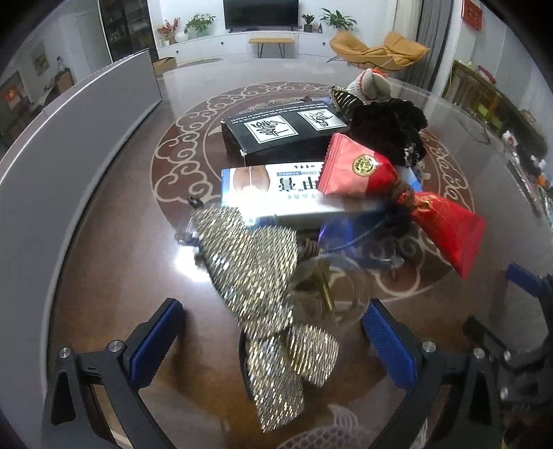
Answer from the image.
Tell me if point (326, 160) is beyond 28 centimeters from the camera.
No
Which is more close to camera, point (402, 317) or point (406, 116)? Tell me briefly.
Point (402, 317), by the look of it.
Depth estimate for point (312, 231), please. No need to be exact. Answer in a sentence.
I'd say 14 centimeters.
How far is point (238, 376) away from point (326, 160)? No need to be exact. Tell me briefly.
Best guess: 13 centimeters.
Looking at this photo, what's the depth of point (310, 129)? No need to be exact. Answer in a sentence.
The depth is 14 centimeters.
Identify whichever of point (238, 376) and point (295, 78) lies farther from the camera. Answer in a sentence.
The farther one is point (295, 78).
If you stretched a string from point (310, 129) straight to point (406, 116), how long would it be? No need to be exact. Tell me briefly.
~12 centimeters
Between point (295, 78) and point (312, 231), how far is it? No need to be exact. Tell me briefly.
Looks like 30 centimeters.
